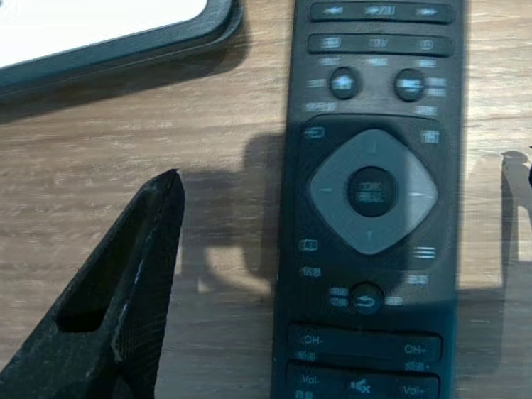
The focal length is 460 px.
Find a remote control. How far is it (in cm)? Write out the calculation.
Position in the image: (378, 37)
Opposite edges: (285, 160), (460, 168)
Size in pixels = sqrt((460 - 285)^2 + (168 - 160)^2) = 175 px
Real size: about 4.6 cm
Depth = focal length * real size / size in pixels = 460 * 4.6 / 175 = 12.1 cm
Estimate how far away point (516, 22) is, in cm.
13.4
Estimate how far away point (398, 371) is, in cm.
11.7
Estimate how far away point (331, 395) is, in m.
0.119
